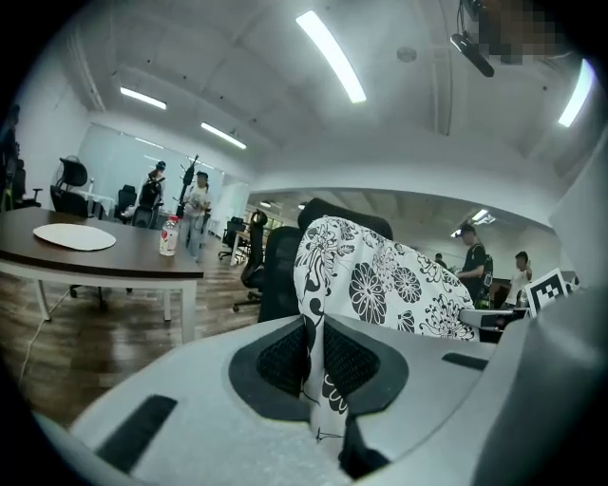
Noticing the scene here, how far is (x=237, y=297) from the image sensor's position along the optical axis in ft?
5.244

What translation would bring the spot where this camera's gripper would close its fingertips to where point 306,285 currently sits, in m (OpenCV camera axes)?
(-0.008, -0.019, 0.000)

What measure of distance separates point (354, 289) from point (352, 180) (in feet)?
8.402

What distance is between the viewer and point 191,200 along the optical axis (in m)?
1.817

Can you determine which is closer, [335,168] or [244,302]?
[244,302]

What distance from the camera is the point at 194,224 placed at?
1.990 m

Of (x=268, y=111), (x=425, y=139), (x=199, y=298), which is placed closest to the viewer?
(x=199, y=298)

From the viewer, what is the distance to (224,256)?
2.991 meters

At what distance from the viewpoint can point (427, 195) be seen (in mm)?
1616

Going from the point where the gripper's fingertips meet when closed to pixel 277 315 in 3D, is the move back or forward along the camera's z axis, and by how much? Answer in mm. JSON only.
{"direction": "forward", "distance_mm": 313}

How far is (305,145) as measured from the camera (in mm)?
3075

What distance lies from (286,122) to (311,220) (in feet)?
11.700

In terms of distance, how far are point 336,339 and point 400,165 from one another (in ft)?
8.541

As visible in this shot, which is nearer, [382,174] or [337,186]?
[382,174]

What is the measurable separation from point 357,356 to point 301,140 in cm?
407.3

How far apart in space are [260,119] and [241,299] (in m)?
3.782

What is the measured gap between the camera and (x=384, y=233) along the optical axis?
1.606 feet

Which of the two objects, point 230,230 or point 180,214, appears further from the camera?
point 230,230

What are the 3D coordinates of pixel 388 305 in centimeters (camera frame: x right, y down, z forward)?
(11.2, 8.7, 17.3)

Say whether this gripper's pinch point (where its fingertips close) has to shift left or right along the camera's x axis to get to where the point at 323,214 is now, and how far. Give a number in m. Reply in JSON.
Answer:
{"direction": "right", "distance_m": 0.051}

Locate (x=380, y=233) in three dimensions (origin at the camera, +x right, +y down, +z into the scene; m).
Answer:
(0.270, -0.034, 0.494)

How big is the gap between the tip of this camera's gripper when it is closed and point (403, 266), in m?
0.203

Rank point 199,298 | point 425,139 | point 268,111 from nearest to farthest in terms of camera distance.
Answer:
point 199,298, point 425,139, point 268,111

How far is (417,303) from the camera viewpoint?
0.632 ft

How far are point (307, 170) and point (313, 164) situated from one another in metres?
0.196

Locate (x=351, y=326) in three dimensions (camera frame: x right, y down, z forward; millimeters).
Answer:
(30, 57, 87)

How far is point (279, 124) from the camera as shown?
2.832 metres
